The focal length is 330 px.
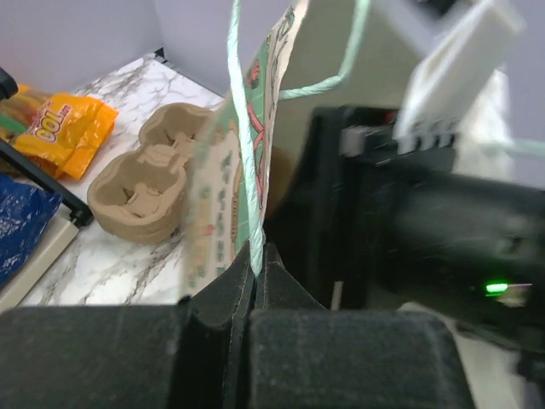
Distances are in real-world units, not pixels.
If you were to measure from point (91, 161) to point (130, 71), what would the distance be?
25.1 centimetres

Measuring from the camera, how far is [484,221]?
0.353 feet

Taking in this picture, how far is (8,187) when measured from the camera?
14.53 inches

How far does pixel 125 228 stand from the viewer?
0.381 m

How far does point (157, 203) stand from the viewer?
1.435 ft

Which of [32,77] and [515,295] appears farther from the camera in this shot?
[32,77]

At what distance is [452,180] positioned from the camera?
0.121 m

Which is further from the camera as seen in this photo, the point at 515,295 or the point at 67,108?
the point at 67,108

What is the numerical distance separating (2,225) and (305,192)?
377mm

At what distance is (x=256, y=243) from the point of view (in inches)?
4.76

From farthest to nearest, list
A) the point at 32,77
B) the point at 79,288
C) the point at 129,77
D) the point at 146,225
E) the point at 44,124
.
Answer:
the point at 129,77
the point at 32,77
the point at 44,124
the point at 79,288
the point at 146,225

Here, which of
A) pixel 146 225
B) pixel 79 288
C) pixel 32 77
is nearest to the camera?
pixel 146 225

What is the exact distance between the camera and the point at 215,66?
0.679 meters

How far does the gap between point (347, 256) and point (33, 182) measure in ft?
1.557

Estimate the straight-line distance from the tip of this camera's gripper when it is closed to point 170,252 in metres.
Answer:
0.331

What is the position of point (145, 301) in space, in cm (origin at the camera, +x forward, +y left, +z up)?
(40.9, 16.0, -11.4)

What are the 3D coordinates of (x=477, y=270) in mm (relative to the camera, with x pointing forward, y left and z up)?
(107, -65, -20)

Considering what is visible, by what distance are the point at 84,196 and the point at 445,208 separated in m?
0.503

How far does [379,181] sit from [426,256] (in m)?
0.031

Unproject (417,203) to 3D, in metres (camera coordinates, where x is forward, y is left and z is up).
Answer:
(0.120, -0.052, 0.002)

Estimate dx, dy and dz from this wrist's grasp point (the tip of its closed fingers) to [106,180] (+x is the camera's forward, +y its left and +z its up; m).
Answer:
(0.257, 0.200, 0.054)

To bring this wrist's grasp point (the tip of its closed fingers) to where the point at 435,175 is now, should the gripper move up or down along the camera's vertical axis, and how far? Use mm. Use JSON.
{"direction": "up", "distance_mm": 31}

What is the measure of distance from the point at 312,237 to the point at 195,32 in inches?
25.61

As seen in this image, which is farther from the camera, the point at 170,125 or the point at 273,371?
the point at 170,125

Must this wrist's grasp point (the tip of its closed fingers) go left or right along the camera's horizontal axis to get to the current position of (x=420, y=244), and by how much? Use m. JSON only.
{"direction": "right", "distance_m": 0.057}

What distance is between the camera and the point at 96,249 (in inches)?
17.37

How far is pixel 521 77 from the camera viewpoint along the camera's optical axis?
386 mm
